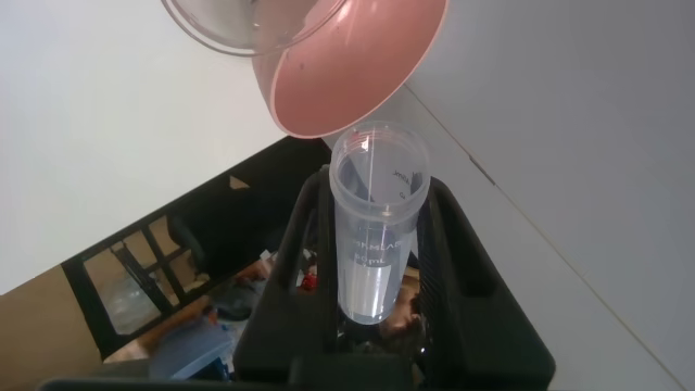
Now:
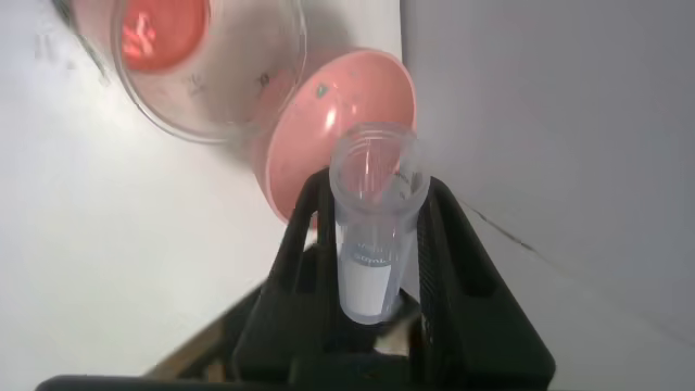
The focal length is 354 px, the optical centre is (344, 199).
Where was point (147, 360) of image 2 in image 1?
[106, 226]
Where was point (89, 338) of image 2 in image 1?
[46, 203]
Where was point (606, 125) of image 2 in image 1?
[617, 98]
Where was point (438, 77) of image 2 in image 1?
out of view
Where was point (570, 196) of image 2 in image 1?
[550, 150]
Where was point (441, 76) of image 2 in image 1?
out of view
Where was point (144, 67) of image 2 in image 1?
out of view
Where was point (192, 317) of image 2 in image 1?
[156, 192]
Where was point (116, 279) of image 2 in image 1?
[78, 150]
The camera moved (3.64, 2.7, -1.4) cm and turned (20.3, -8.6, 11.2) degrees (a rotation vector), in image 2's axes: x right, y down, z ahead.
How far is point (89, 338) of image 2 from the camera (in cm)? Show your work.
Same point in image 1: (46, 203)
Lens distortion: small
Without the rotation = (46, 203) rotated by (-20.3, 8.6, -11.2) degrees = (123, 380)
Parallax in y = 380 - 338 = 42 px
Pixels from centre = 380 - 199 = 181 px
Depth = (focal length * move down - pixels from centre * move ahead) / parallax = (354 * 2.7 - 181 * (-1.4)) / 42 = (955.8 - (-253.4)) / 42 = 1209.2 / 42 = 28.8 cm
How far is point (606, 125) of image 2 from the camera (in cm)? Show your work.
Same point in image 1: (617, 98)
Lens distortion: small
Without the rotation = (617, 98) rotated by (-20.3, 8.6, -11.2) degrees = (675, 162)
Parallax in x = 675 - 606 = 69 px
Pixels from centre = 675 - 344 = 331 px
Depth = (focal length * move right - pixels from centre * move ahead) / parallax = (354 * 3.64 - 331 * (-1.4)) / 69 = (1288.56 - (-463.4)) / 69 = 1751.96 / 69 = 25.4 cm
